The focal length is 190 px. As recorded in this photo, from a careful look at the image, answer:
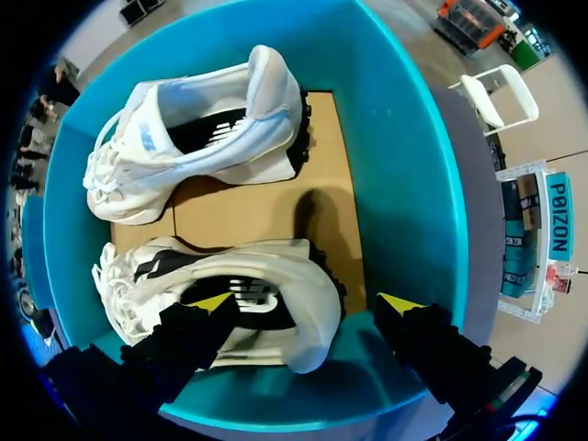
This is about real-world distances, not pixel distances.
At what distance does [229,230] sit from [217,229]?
1.4 cm

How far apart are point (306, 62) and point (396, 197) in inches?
6.56

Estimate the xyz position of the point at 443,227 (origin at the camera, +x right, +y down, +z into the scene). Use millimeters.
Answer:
(66, 1, 77)

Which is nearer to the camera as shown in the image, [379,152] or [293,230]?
[379,152]

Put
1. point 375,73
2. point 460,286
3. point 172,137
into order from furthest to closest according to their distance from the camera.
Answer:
point 172,137
point 375,73
point 460,286

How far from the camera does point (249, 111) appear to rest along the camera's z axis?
0.308 feet

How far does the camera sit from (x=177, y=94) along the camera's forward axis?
0.107 meters

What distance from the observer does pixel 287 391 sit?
9.2 centimetres

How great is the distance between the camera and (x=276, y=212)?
19.6 centimetres

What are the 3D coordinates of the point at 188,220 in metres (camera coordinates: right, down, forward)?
(-0.133, -0.007, 0.190)

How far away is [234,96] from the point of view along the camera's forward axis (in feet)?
0.456

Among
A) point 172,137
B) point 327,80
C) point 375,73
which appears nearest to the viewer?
point 375,73

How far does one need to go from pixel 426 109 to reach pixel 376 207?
96 millimetres

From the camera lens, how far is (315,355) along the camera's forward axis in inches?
2.97

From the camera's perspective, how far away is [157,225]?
0.613 ft

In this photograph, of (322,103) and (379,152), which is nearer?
(379,152)

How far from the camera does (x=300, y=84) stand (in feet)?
0.601

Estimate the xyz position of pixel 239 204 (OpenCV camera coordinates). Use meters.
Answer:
(-0.070, -0.022, 0.194)

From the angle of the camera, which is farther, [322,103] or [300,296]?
[322,103]

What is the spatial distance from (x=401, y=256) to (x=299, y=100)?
13.0 cm

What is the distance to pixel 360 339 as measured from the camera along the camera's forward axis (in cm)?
14.5

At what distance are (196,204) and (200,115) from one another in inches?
3.84
